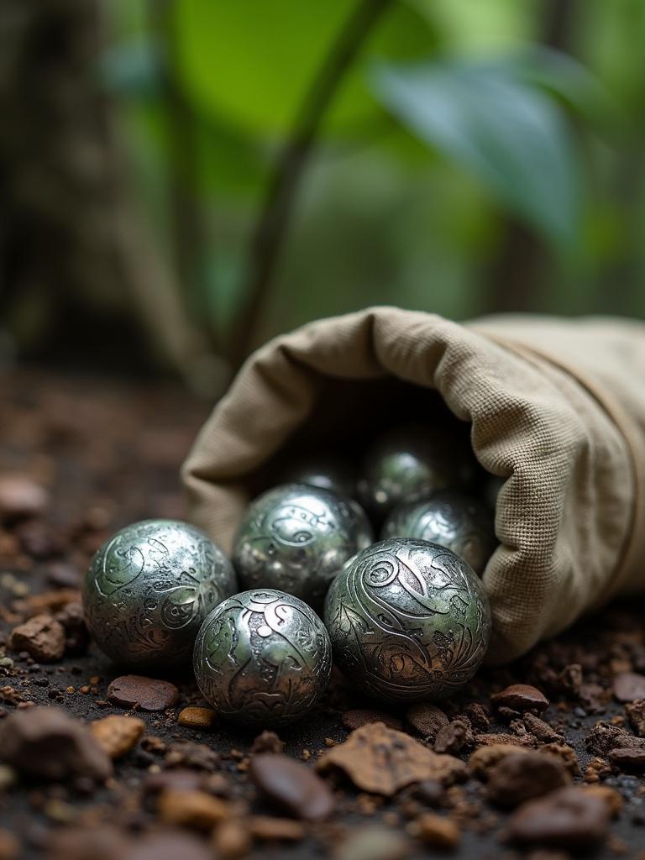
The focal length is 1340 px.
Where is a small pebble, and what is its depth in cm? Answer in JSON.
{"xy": [563, 820], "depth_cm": 30.0}
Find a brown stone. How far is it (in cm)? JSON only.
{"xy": [388, 760], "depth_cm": 32.8}
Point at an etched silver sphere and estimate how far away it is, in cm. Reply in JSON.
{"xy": [408, 620], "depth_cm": 34.7}
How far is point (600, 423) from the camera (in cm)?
40.2
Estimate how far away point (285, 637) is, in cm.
34.2
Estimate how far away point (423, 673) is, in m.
0.349
